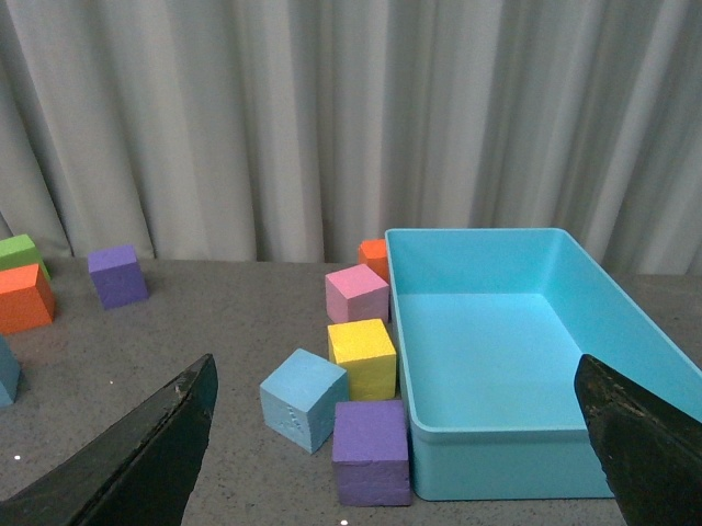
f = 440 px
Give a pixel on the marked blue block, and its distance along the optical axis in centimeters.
[304, 397], 39 cm

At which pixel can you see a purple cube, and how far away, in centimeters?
[370, 449], 34 cm

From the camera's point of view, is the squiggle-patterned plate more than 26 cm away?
The camera can't see the squiggle-patterned plate from here.

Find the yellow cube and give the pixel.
[363, 358]

